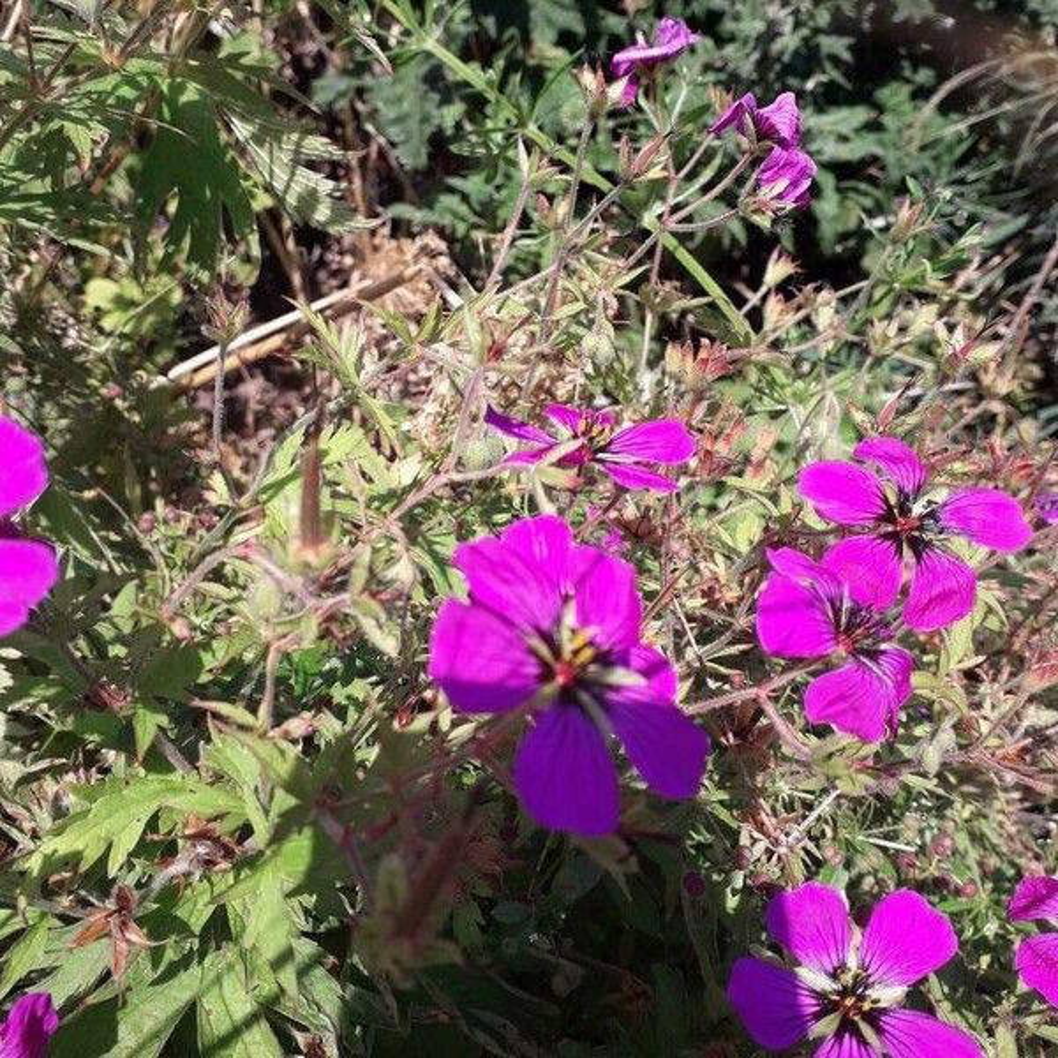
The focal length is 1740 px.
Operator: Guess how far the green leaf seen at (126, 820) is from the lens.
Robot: The distance from the camera to the green leaf seen at (126, 820) is 21.0cm.
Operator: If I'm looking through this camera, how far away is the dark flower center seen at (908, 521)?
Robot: The dark flower center seen at (908, 521) is at a depth of 22.6cm.
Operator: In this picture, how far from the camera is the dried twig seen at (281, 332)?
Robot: The dried twig seen at (281, 332) appears at a camera distance of 33.3cm.
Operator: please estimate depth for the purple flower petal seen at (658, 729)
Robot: Looking through the camera, the purple flower petal seen at (658, 729) is about 18.1cm away.
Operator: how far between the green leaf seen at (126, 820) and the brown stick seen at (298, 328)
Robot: The distance of the green leaf seen at (126, 820) from the brown stick seen at (298, 328) is about 14.3cm.
